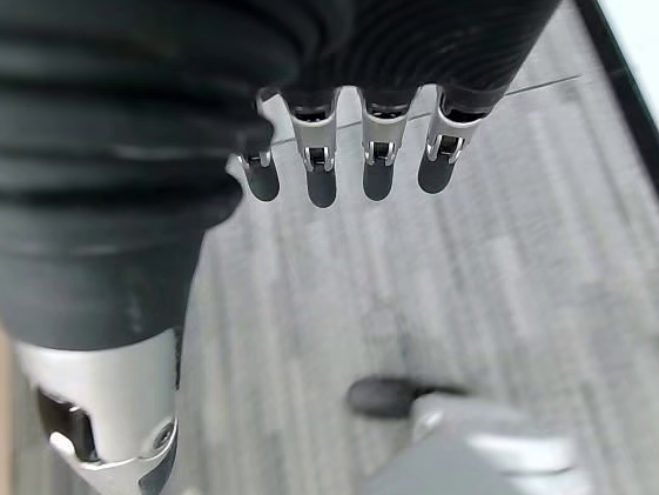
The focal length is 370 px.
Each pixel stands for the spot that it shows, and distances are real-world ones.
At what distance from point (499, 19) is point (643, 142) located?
76.3 centimetres

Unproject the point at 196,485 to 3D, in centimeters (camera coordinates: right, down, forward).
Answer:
(-22.0, 39.5, 57.9)

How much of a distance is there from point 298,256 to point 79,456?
59.6 cm

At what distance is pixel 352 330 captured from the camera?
61.9 centimetres

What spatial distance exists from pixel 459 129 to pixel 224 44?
0.106 m

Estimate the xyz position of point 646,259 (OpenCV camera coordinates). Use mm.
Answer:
(485, 20, 608)

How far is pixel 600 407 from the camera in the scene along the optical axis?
21.87 inches

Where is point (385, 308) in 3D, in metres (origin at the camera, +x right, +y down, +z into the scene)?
(0.093, 0.103, 0.622)

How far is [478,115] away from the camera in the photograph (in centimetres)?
13.0

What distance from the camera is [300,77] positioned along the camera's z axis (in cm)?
8.1

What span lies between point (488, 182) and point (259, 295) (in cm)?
43.9

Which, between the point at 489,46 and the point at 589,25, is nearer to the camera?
the point at 489,46

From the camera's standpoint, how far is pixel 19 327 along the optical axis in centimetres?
5.7

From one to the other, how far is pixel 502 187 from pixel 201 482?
704 millimetres

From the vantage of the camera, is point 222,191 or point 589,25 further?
point 589,25

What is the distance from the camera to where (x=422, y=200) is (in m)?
0.668

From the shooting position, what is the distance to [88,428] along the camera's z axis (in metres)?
0.068

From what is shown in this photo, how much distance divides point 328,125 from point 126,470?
0.424ft

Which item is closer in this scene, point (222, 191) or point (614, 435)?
point (222, 191)

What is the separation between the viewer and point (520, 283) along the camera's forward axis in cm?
61.3

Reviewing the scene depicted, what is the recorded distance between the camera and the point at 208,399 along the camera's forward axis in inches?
24.26

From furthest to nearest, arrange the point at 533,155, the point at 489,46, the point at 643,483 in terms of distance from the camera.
the point at 533,155 → the point at 643,483 → the point at 489,46

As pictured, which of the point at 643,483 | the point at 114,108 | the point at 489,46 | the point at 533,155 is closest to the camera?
the point at 114,108
